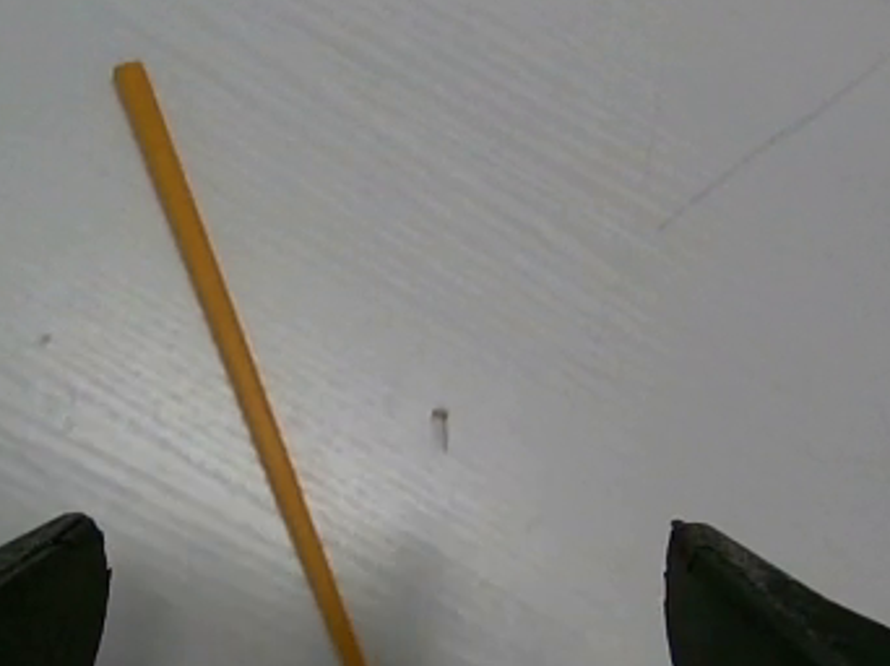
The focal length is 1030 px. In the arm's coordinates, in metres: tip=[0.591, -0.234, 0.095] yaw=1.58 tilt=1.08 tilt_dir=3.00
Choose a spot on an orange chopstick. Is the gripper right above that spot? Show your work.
Orange chopstick: at (134, 84)
Going straight down, the gripper lands at: (305, 561)
Offset right in the image ≈ -0.041 m
Offset up in the image ≈ 0.104 m
Image right, in the arm's axes = (cos(yaw), sin(yaw)) = (cos(1.58), sin(1.58)) = (-0.009, 1.000)
Image up, in the arm's axes = (-sin(yaw), cos(yaw)) = (-1.000, -0.009)
Move = offset right * image right + offset up * image up = -0.041 * (-0.009, 1.000) + 0.104 * (-1.000, -0.009) = (-0.104, -0.042) m
Goal = tip + move = (0.591, -0.234) + (-0.104, -0.042) = (0.487, -0.276) m
Distance to move = sqrt((-0.104)^2 + (-0.042)^2) = 0.112 m
Lined up (within 0.02 m)? 0.112 >= 0.02, so no
